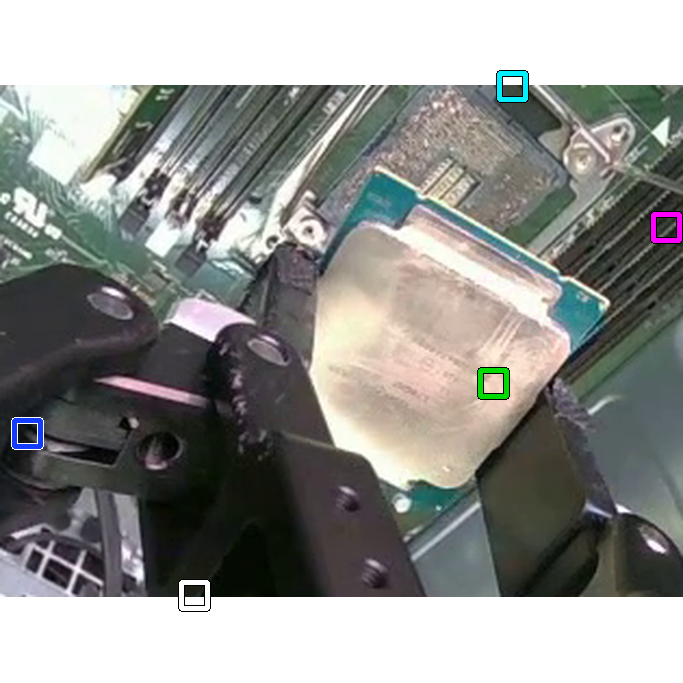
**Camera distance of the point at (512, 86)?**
0.249 m

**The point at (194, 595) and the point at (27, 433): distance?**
0.027 m

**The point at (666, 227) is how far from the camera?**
0.270 m

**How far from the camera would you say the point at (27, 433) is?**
0.098 m

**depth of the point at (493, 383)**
0.146 m

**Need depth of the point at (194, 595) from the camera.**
0.094 m

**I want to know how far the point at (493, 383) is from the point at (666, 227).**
0.152 m

